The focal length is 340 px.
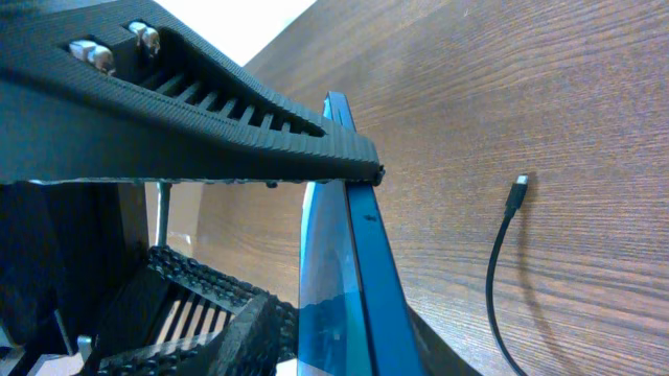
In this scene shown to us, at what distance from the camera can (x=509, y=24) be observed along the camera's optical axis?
0.280m

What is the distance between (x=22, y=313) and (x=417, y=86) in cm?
34.3

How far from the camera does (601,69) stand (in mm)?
221

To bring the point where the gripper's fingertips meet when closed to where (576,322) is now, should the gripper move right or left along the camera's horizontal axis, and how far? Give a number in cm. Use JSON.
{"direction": "right", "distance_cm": 15.1}

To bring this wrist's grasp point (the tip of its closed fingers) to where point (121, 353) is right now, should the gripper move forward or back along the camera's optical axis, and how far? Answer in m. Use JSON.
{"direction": "forward", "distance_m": 0.018}

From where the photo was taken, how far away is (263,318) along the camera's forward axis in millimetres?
84

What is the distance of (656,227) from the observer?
0.610 ft

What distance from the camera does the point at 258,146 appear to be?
65mm

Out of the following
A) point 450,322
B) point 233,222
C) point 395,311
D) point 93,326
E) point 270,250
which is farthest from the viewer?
point 233,222

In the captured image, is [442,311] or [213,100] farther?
[442,311]

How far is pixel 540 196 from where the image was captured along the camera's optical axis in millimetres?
236

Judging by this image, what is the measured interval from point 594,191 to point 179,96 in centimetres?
24.3

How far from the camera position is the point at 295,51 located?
0.596 metres

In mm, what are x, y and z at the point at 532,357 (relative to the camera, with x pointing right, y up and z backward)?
(132, -113, -221)

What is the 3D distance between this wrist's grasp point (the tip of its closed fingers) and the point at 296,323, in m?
0.044

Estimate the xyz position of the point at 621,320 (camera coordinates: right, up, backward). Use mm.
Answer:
(164, -75, -190)

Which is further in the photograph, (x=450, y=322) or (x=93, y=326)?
(x=450, y=322)

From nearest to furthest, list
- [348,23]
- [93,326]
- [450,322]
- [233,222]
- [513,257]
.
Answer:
[93,326] < [513,257] < [450,322] < [348,23] < [233,222]

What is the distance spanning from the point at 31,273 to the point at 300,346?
82 millimetres

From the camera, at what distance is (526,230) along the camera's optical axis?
0.240 metres

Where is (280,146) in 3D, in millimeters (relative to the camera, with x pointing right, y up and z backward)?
(-10, 8, -68)

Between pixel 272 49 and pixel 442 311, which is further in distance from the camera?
pixel 272 49

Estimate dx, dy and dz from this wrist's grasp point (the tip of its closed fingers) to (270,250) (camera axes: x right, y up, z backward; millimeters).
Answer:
(-97, -65, -442)

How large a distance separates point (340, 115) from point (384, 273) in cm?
6.8

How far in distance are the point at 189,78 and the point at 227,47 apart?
73.5 cm

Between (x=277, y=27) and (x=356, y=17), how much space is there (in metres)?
0.246

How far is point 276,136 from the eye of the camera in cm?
6.9
